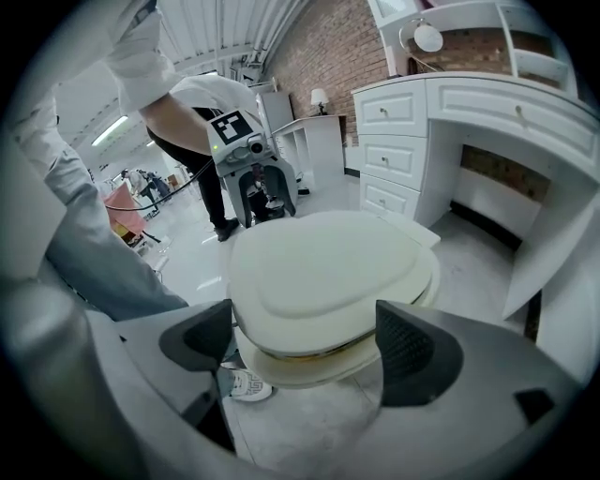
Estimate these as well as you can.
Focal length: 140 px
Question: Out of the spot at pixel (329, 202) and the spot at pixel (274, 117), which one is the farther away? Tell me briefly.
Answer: It's the spot at pixel (274, 117).

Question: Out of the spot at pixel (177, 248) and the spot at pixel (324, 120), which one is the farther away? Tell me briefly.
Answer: It's the spot at pixel (324, 120).

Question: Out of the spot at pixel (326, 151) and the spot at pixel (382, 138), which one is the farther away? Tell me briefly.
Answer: It's the spot at pixel (326, 151).

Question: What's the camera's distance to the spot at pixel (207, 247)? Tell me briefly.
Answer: The depth is 1.04m.

